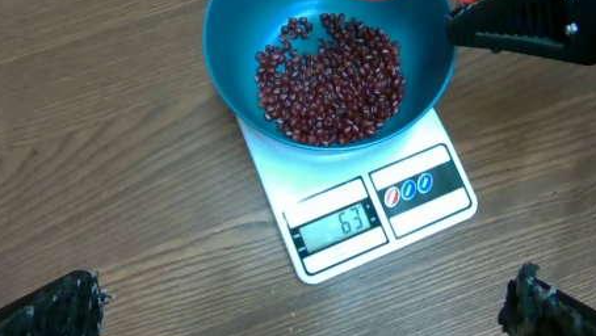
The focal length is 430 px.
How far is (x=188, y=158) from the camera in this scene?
365mm

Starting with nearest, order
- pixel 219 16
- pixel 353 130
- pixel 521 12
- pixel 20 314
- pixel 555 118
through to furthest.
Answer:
1. pixel 20 314
2. pixel 521 12
3. pixel 219 16
4. pixel 353 130
5. pixel 555 118

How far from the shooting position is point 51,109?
0.378 meters

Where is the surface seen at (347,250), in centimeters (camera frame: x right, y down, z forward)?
(3.8, 6.2, 32.8)

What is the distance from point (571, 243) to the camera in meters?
0.340

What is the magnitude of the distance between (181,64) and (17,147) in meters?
0.157

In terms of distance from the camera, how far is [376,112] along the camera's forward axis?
32.0 centimetres

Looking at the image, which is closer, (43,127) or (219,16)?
(219,16)

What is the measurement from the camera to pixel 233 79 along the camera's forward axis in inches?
12.16

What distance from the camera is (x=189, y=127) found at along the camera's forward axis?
1.217 ft

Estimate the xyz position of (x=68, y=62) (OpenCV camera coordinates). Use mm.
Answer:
(-210, -97, 390)

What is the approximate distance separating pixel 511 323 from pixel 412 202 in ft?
0.779

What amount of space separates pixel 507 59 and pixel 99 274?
0.395 m

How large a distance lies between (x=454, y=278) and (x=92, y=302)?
29.8 centimetres

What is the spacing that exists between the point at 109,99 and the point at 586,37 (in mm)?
358

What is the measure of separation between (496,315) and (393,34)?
23.4cm

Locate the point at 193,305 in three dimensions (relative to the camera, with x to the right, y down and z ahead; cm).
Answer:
(-8.0, 10.6, 33.7)

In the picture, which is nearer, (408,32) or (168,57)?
(408,32)

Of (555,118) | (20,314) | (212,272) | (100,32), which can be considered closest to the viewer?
(20,314)

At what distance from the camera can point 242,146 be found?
0.366 m

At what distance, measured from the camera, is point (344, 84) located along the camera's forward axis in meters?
0.324

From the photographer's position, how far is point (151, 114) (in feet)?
1.231

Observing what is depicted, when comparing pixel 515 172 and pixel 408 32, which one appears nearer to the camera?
pixel 408 32
